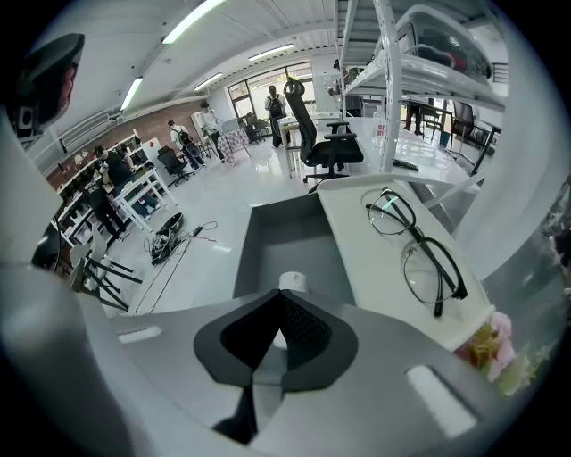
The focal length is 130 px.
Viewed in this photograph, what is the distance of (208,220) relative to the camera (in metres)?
1.600

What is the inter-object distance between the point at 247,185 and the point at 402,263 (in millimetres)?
2158

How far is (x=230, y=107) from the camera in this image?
398.2cm

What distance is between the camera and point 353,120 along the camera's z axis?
133.1 centimetres

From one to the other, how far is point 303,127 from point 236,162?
2.679 metres

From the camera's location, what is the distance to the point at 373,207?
16.1 cm

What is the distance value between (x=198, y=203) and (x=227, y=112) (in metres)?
4.575

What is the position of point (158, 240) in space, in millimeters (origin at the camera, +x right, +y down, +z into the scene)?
(-1481, 192, 1252)

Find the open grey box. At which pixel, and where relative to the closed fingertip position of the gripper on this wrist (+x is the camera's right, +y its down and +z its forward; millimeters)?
(294, 236), offset (28, -30, 138)

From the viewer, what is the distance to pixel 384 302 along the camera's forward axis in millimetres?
92

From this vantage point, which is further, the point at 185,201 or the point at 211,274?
the point at 185,201

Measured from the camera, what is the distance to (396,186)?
185 millimetres

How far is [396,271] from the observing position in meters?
0.103

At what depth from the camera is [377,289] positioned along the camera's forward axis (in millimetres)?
100

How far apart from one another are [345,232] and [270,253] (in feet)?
0.443

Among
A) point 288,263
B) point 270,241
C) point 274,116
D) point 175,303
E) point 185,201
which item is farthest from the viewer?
point 274,116

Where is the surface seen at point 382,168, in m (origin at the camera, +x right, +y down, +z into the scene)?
(0.363, -0.206, 0.406)
